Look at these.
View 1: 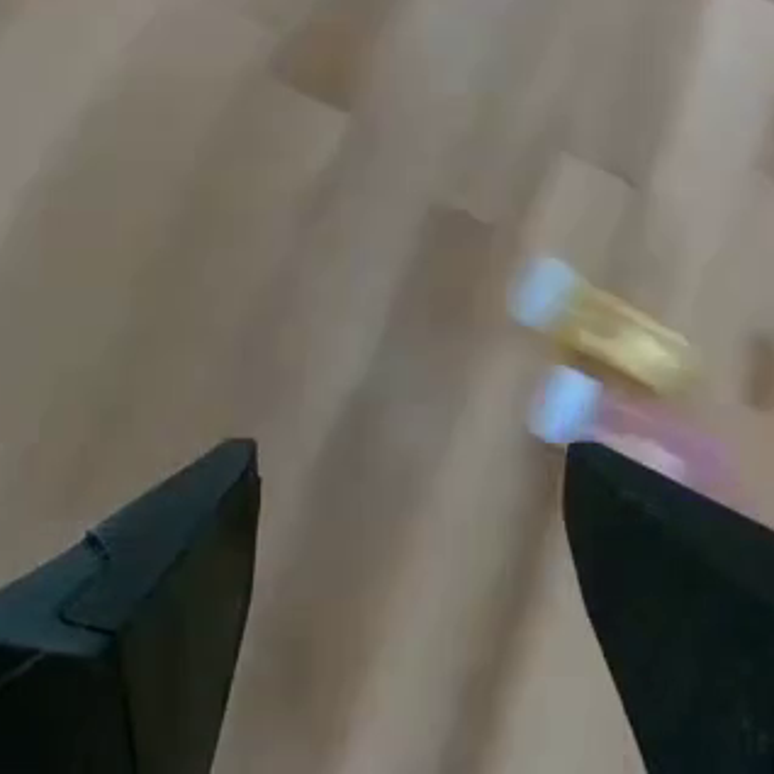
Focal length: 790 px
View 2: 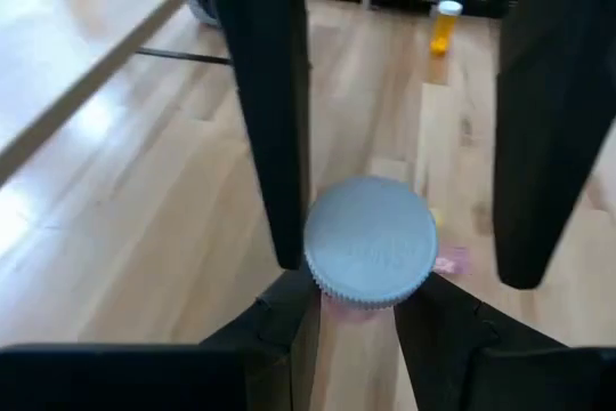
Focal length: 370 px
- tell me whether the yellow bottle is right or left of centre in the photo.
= right
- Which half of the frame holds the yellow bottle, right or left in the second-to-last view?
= right
